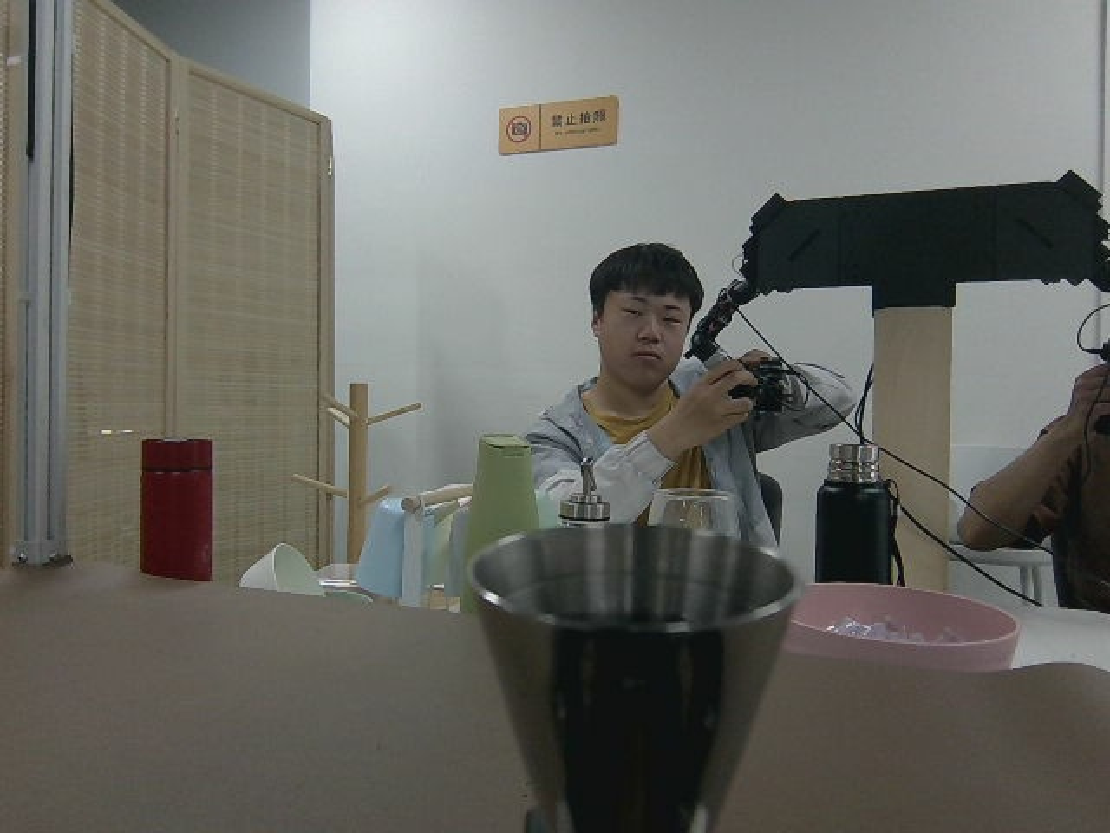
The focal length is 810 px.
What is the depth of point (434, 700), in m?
0.436
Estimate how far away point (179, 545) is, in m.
0.761
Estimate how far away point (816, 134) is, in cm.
233.8
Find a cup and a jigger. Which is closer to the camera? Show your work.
Cup: pixel (711, 511), depth ≈ 61.0 cm
Jigger: pixel (633, 637), depth ≈ 17.3 cm
Comparison: 17.3 < 61.0
Closer: jigger
